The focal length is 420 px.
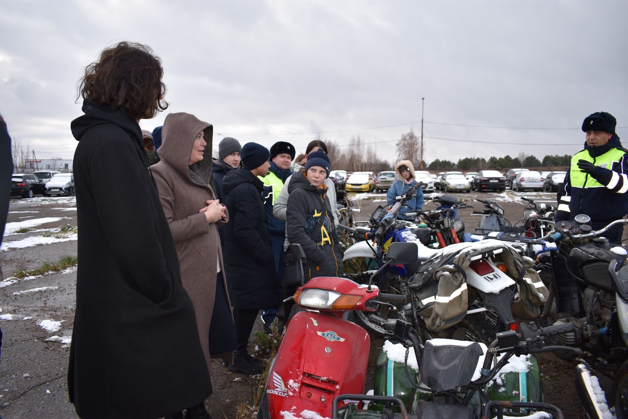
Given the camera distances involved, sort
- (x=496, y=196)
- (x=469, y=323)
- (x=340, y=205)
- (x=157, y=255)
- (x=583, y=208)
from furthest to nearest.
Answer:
(x=496, y=196)
(x=340, y=205)
(x=583, y=208)
(x=469, y=323)
(x=157, y=255)

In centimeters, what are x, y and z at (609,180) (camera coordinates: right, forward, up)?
(267, 380, 26)

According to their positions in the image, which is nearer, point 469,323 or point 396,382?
point 396,382

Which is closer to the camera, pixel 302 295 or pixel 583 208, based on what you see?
pixel 302 295

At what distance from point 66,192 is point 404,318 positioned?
3284 cm

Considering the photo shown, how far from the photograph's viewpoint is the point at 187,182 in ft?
8.27

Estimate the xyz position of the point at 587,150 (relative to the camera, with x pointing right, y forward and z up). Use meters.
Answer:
(2.77, 4.26, 0.60)

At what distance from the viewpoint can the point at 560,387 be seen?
3.16 meters

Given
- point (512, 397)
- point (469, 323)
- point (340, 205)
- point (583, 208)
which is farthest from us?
point (340, 205)

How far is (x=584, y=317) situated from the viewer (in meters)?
2.96

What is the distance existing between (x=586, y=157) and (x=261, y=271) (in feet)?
11.4

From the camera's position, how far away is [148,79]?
1.82m

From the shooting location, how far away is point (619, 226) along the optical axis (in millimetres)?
4012

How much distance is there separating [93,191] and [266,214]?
8.97ft

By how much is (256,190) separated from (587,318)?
2.53m

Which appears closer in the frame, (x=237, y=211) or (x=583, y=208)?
(x=237, y=211)

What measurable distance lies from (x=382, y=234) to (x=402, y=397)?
2180mm

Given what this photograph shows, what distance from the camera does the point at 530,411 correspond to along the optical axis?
2246 mm

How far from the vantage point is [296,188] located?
3537mm

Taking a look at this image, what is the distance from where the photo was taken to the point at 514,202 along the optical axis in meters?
18.8

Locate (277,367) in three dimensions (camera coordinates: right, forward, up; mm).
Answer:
(-208, 2414, -905)

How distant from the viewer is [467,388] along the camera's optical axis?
1.95 meters

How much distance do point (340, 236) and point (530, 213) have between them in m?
2.96
